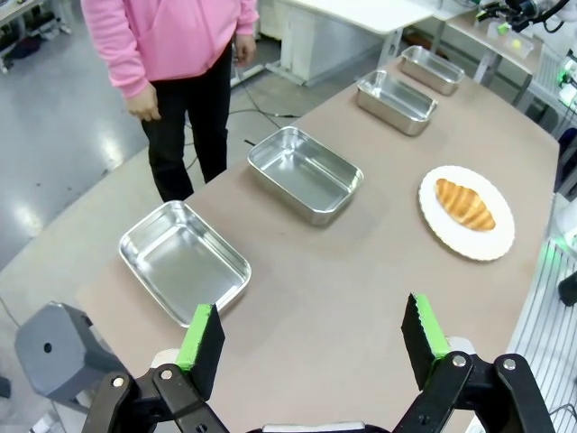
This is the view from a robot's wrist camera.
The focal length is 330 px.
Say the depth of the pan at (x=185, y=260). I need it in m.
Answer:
0.493 m.
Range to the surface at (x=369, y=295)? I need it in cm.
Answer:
48.8 cm.
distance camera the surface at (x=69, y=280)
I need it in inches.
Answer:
53.5 in.
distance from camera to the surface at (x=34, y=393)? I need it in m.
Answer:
0.991 m.
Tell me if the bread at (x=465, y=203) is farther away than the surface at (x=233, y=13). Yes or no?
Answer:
No.
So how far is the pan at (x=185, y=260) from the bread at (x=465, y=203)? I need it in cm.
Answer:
50.6 cm.
